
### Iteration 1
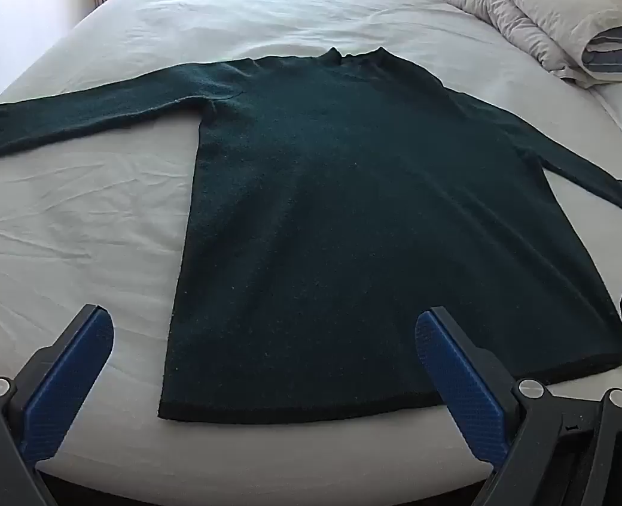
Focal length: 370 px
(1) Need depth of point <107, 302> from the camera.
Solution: Approximately 26.4 cm
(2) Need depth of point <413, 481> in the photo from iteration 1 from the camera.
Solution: Approximately 21.4 cm

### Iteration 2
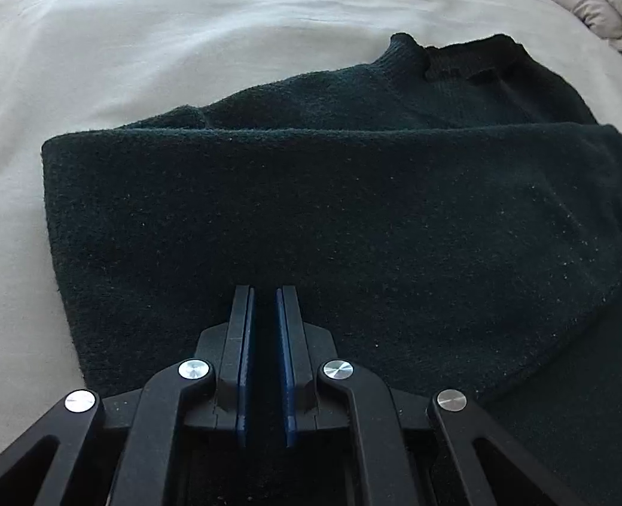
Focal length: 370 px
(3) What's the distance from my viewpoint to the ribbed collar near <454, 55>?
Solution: Approximately 25.8 cm
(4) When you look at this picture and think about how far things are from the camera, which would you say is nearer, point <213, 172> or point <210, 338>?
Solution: Point <210, 338>
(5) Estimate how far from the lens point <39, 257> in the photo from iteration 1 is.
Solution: Approximately 27.5 cm
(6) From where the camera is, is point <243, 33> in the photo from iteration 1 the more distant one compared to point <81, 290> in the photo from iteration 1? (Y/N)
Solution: Y
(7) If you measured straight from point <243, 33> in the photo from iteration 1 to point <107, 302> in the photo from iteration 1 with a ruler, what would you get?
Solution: Approximately 60.0 cm
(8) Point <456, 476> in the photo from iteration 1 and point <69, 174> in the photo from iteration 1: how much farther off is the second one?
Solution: Approximately 12.2 cm
